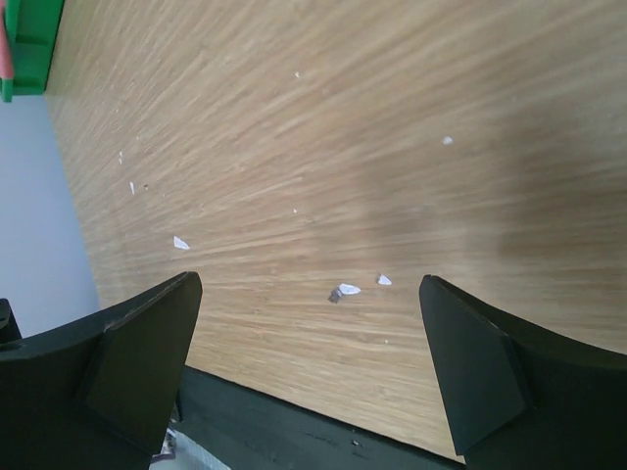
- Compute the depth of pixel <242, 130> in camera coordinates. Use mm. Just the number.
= 271
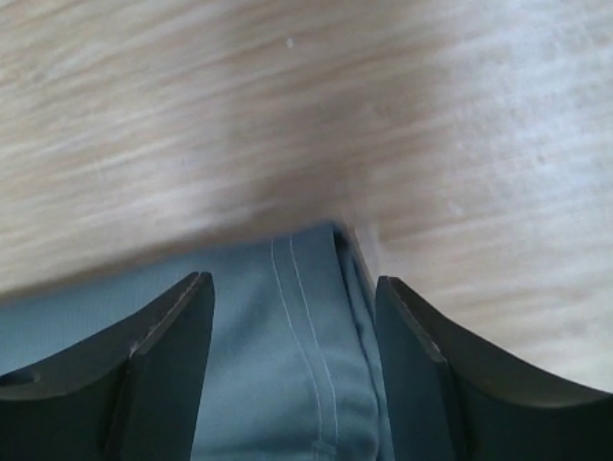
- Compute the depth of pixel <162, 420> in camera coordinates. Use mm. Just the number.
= 97
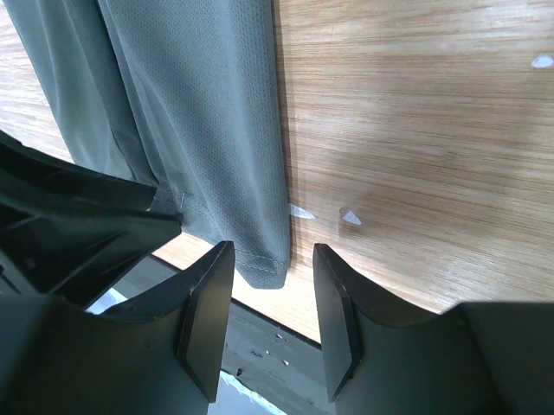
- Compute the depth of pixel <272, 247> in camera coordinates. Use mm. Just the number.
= 170
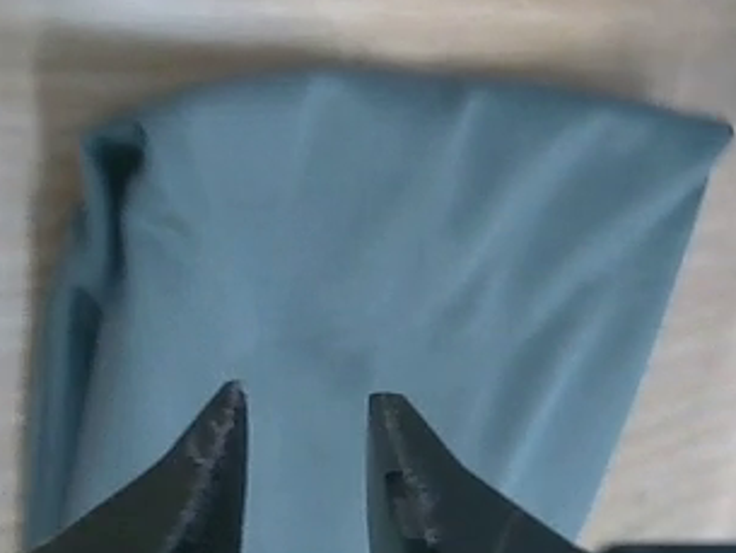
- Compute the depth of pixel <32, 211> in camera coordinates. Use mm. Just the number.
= 235
